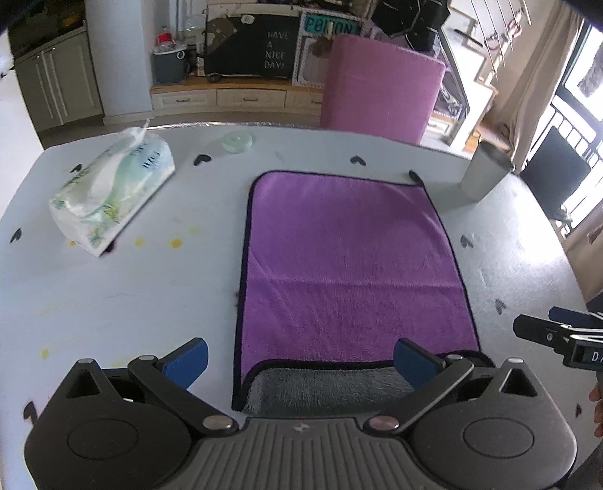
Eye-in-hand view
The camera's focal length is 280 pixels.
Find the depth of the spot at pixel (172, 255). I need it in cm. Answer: 31 cm.
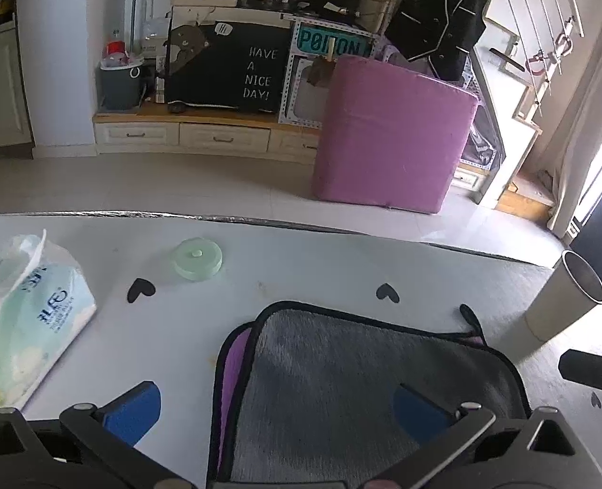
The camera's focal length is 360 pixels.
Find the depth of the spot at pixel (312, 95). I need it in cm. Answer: 172 cm.
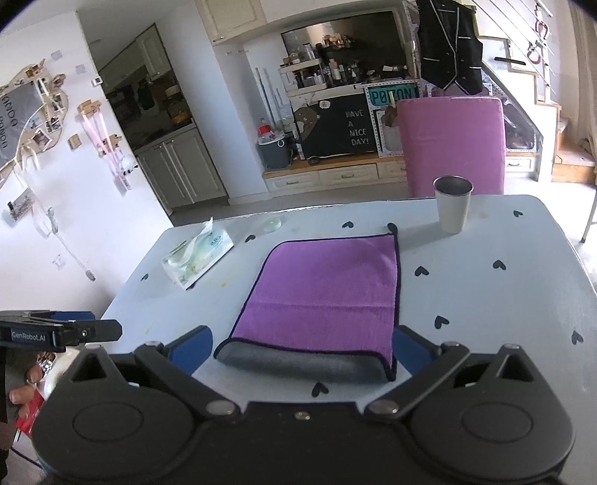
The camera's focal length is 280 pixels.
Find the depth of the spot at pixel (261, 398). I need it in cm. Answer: 39 cm.
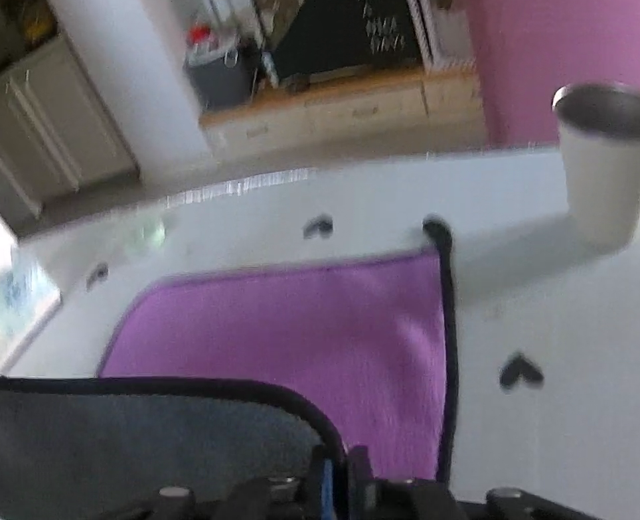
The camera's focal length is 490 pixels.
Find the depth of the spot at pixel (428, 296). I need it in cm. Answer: 34 cm.
